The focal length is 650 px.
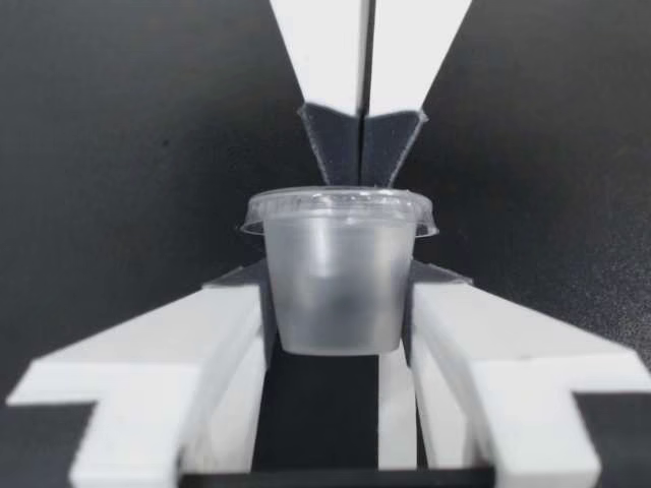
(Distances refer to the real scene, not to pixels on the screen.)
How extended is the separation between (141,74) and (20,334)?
8.4 cm

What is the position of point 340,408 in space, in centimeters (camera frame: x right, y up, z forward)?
(-0.1, -4.0, 15.4)

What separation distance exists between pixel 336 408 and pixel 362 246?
61mm

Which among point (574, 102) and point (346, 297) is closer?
point (346, 297)

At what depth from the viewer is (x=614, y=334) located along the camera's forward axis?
0.16 meters

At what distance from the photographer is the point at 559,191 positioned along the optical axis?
0.18 metres

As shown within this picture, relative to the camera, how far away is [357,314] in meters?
0.11

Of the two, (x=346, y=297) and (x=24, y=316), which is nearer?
(x=346, y=297)

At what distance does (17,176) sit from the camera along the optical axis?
181mm

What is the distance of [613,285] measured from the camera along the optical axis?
6.57 inches

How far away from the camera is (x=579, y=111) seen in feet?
0.62

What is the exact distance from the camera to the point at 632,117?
19.0cm

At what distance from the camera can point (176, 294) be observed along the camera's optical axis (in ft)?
0.54

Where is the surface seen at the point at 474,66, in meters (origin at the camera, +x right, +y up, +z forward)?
(0.039, 0.053, 0.198)

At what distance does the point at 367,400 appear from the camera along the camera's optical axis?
154mm

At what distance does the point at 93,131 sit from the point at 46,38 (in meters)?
0.04

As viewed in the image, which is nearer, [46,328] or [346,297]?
[346,297]

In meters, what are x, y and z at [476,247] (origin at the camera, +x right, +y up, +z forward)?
(0.035, -0.002, 0.172)

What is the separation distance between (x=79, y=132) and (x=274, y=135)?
0.185 feet

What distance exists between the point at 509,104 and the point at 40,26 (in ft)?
0.49
